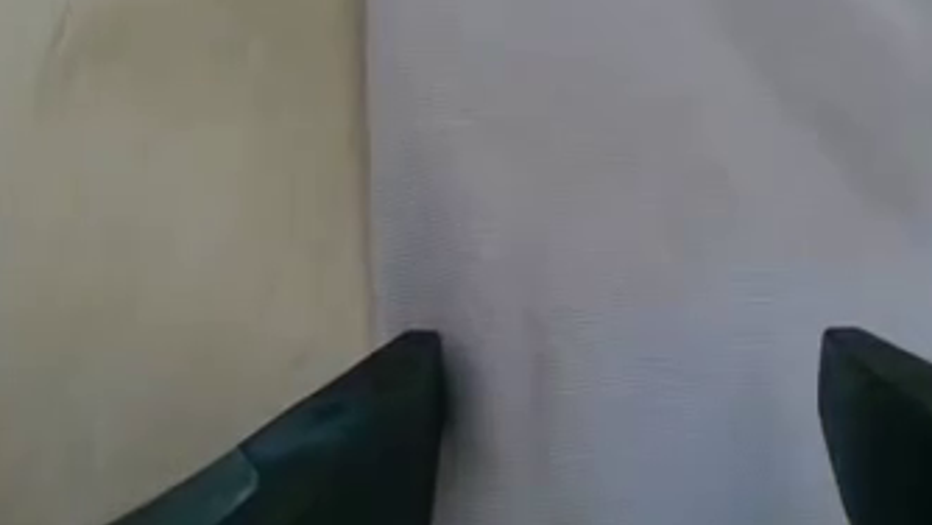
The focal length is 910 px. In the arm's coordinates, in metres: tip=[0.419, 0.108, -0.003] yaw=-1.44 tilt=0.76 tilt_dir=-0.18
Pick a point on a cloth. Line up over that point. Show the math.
Cloth: at (690, 93)
Going straight down, the gripper lands at: (613, 397)
Error right in the picture ≈ 0.012 m
Error up in the picture ≈ 0.044 m
Picture right, in the arm's axes = (cos(yaw), sin(yaw)) = (cos(-1.44), sin(-1.44)) = (0.130, -0.991)
Picture up, in the arm's axes = (-sin(yaw), cos(yaw)) = (0.991, 0.130)
Move = error right × picture right + error up × picture up = 0.012 × (0.130, -0.991) + 0.044 × (0.991, 0.130) = (0.045, -0.006) m
New position = tip + move = (0.419, 0.108) + (0.045, -0.006) = (0.464, 0.102) m
Length of the move = √(0.045² + (-0.006)²) = 0.045 m
Lined up already (within 0.02 m)? 0.045 ≥ 0.02, so no
